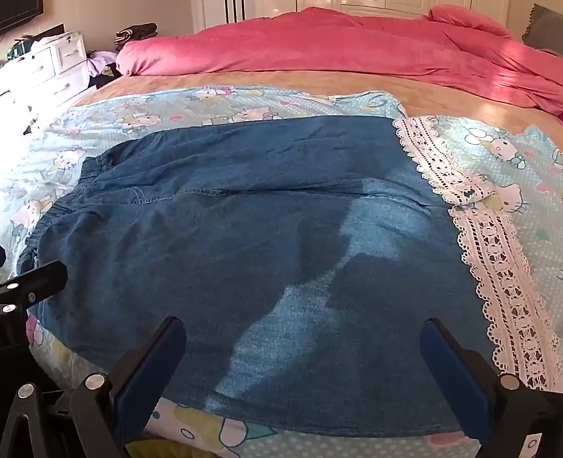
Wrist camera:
Let me know the depth of the point at <197, 137>.

About 37.0 centimeters.

Tell me the distance between the camera and the point at <146, 283>.

About 20.6 centimeters.

What's the depth of the point at <151, 371> in this frame?

About 7.6 centimeters.

Which is nearer to the camera, would you say: the point at <379, 345> or the point at <402, 416>?

The point at <402, 416>.

